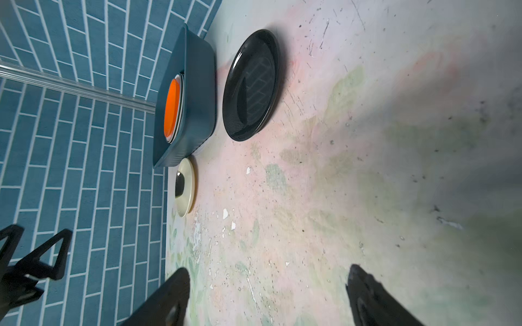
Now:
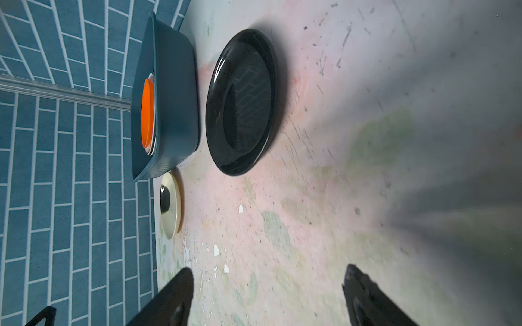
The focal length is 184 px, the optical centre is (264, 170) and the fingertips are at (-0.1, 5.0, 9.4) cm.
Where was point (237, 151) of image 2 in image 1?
[247, 123]
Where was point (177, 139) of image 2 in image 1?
[198, 122]
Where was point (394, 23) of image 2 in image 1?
[353, 15]
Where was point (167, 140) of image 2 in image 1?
[191, 121]
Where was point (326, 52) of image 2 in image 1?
[313, 40]
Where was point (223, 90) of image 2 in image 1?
[238, 79]
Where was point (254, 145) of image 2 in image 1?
[260, 115]
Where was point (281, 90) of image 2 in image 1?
[282, 70]
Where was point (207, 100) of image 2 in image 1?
[224, 90]
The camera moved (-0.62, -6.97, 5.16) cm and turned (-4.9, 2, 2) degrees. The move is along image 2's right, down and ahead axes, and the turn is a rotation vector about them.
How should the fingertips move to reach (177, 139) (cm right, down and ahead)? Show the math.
In image 1: (198, 122)
Lens distortion: small
Corrected for the turn = (198, 122) rotated by (4.9, -2, -2) degrees = (187, 107)
Disparity in y = 107 - 139 = -32 px
Pixels from centre = 107 - 170 = -63 px
Depth = (focal length · move down - pixels from centre · move ahead) / disparity = (184 · (-6.97) - (-63) · 5.16) / (-32) = (-1282.48 - (-325.08)) / (-32) = -957.4 / (-32) = 29.9 cm
Right of the camera ≈ -14.2 cm
Down from the camera ≈ -4.7 cm
Offset = (right, down, depth) - fingertips = (-14.2, -4.7, 29.9) - (-0.1, 5.0, 9.4) = (-14.1, -9.7, 20.5) cm
Between the fingers? no
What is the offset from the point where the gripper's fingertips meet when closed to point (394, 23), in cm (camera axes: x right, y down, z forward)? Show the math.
In image 1: (353, 15)
Lens distortion: small
Corrected for the turn = (353, 15) rotated by (4.9, -2, -2) degrees = (346, -14)
Disparity in x = 346 - 394 = -48 px
Pixels from centre = 346 - 264 = 82 px
Depth = (focal length · move right - pixels from centre · move ahead) / disparity = (184 · (-0.62) - 82 · 5.16) / (-48) = (-114.08 - 423.12) / (-48) = -537.2 / (-48) = 11.2 cm
Right of the camera ≈ 7.8 cm
Down from the camera ≈ -8.4 cm
Offset = (right, down, depth) - fingertips = (7.8, -8.4, 11.2) - (-0.1, 5.0, 9.4) = (7.9, -13.4, 1.8) cm
Between the fingers? no
